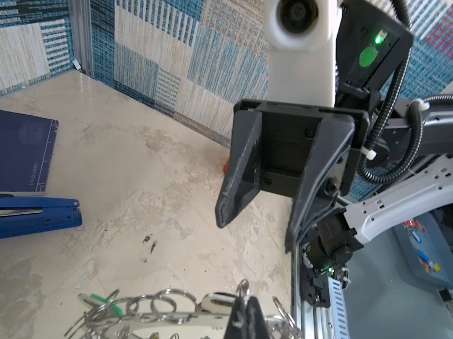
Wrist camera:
Q1. How far forward until the jaws are level with the blue stapler?
A1. ~20.3 cm

Q2. State whether the blue stapler appears left or right of the gripper.
A2. Left

